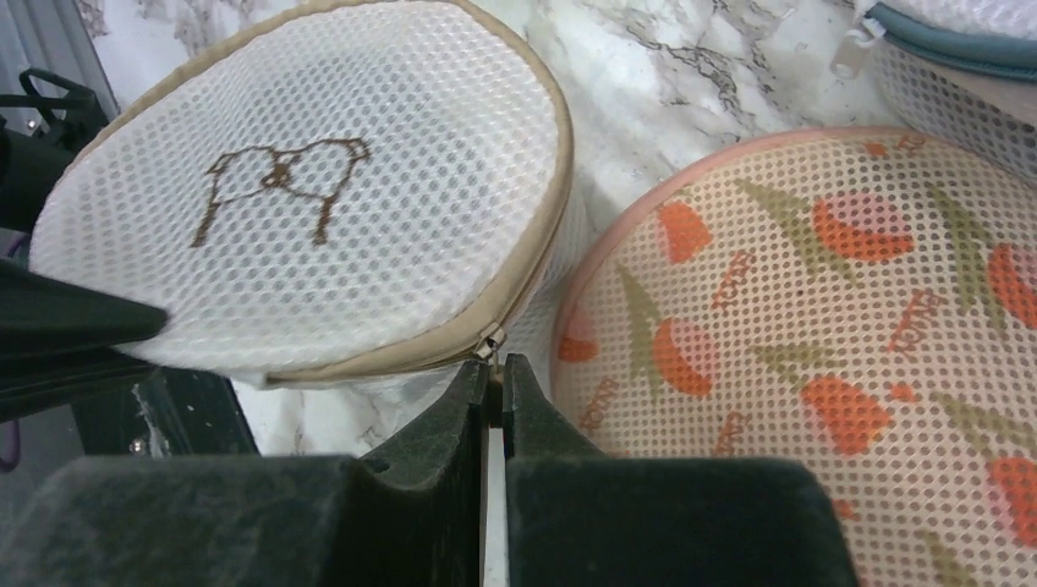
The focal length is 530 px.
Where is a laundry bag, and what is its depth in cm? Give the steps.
Location: (314, 201)
Edges: (34, 231), (571, 159)
Size in the image = √((571 - 34)² + (231 - 159)²) = 542 px
Real size ≈ 15.3 cm
Depth = focal length · real size / size in the image = 530 · 15.3 / 542 = 15.0 cm
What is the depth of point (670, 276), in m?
0.188
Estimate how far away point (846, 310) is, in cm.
16.1
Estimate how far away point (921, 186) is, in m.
0.163
